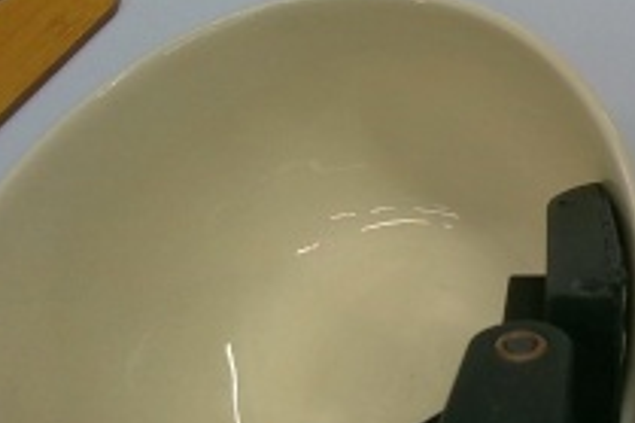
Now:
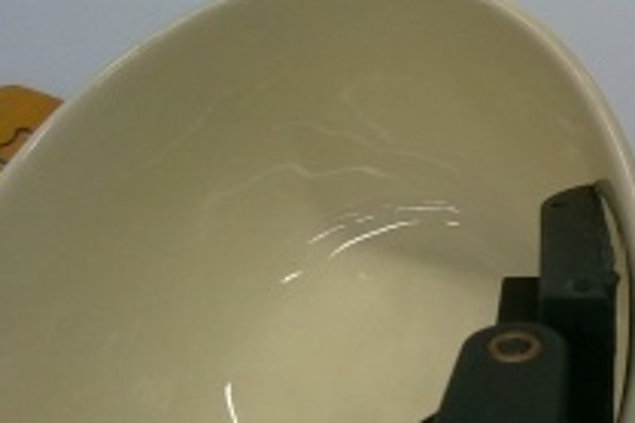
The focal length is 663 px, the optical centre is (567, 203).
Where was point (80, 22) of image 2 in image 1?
out of view
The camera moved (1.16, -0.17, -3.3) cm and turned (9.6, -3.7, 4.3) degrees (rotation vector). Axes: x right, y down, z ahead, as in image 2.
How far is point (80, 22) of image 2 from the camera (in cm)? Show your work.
Same point in image 1: out of view, so can't triangulate
Estimated depth: about 38.9 cm
